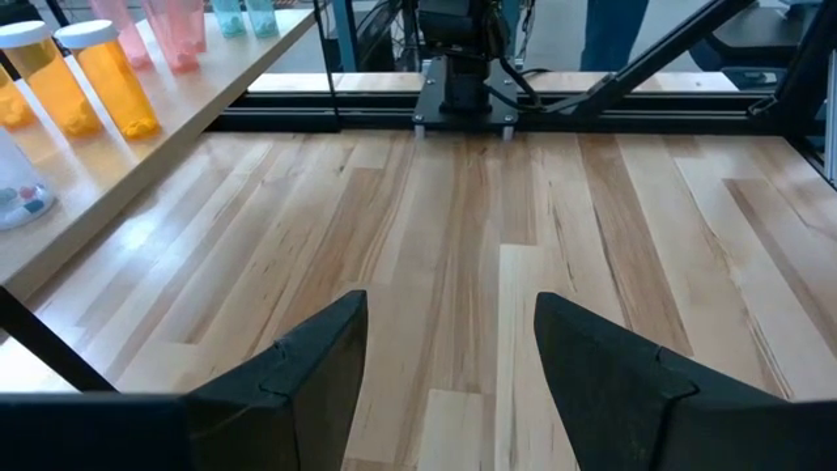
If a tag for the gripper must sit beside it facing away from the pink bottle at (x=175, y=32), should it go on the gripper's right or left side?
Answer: Right.
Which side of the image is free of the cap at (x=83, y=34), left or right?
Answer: Right.
